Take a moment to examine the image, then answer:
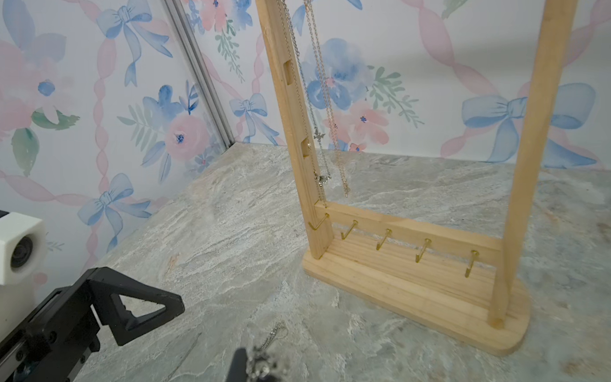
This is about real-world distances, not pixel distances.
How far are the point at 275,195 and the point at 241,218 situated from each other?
0.276 feet

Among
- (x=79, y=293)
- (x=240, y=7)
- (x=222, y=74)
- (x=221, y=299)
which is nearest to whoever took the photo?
(x=79, y=293)

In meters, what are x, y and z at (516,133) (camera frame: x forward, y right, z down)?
(0.529, 0.319, -0.083)

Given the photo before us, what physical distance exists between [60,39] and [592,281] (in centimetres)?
89.6

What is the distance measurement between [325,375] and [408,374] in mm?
84

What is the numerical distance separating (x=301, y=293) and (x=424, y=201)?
0.243 metres

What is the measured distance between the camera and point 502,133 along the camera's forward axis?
539 millimetres

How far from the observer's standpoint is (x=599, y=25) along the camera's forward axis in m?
0.421

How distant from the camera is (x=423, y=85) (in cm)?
55.6

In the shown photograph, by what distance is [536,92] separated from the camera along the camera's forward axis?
0.714ft

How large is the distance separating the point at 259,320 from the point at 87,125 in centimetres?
56.1

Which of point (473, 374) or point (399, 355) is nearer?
point (473, 374)

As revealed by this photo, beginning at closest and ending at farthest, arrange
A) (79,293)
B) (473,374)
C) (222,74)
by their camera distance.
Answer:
(79,293) → (473,374) → (222,74)

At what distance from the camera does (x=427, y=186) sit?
54.2 cm

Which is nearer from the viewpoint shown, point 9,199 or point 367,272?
point 367,272

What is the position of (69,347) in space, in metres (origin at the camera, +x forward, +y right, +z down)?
(0.197, -0.177, 0.110)

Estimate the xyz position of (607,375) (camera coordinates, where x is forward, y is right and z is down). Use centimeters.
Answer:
(30.2, 25.1, 14.6)

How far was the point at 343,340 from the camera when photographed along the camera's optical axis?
0.362 m

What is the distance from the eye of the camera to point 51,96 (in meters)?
0.538

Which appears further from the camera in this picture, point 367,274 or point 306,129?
point 367,274

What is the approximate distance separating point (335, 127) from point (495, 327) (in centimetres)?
46.3

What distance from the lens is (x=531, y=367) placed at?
0.314 metres

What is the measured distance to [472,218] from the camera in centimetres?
46.5
